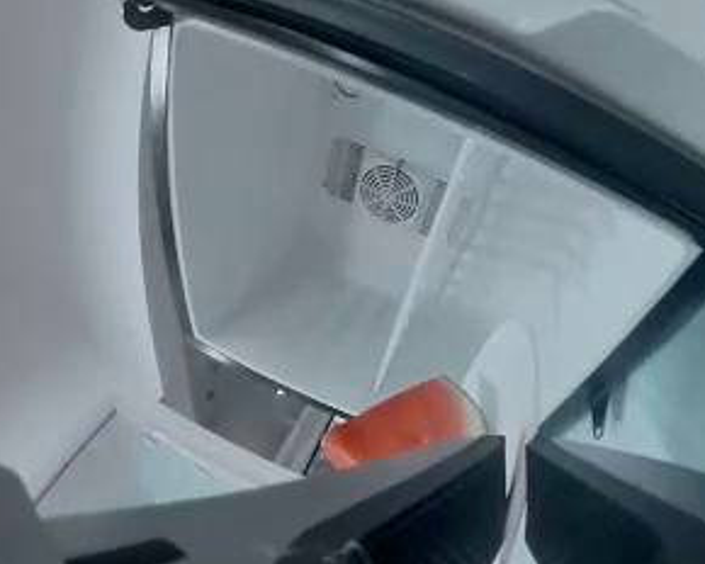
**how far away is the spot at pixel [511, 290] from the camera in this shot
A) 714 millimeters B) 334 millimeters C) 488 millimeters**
C)

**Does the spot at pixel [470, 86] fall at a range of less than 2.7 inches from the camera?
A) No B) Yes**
A)

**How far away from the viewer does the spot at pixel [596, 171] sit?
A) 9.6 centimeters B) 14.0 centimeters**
B)

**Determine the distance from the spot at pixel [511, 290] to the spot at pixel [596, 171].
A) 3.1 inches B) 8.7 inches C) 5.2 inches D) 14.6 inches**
D)

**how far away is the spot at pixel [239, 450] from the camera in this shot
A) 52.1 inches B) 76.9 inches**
B)

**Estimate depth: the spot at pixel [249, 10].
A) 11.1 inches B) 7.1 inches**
B)

